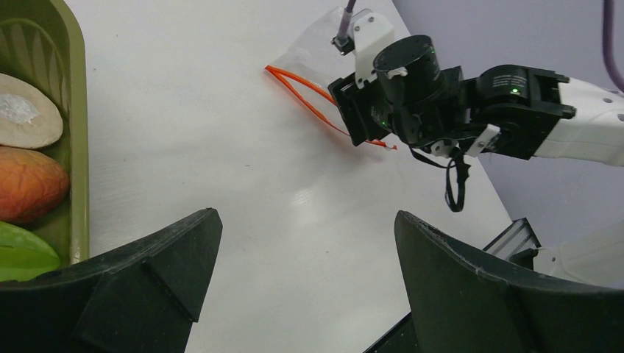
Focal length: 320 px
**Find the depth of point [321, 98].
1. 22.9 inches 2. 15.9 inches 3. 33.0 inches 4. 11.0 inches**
1

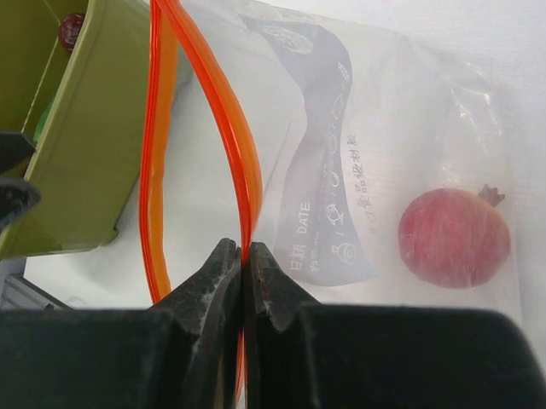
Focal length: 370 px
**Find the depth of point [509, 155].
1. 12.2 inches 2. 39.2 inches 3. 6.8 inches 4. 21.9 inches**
1

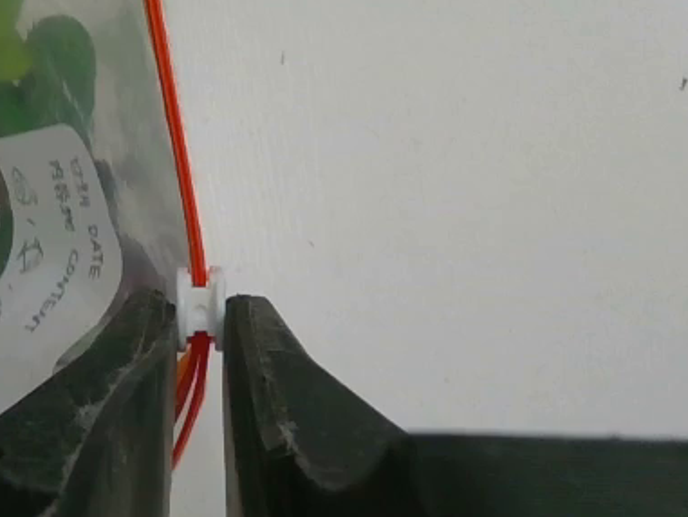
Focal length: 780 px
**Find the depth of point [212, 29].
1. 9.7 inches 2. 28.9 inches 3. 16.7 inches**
3

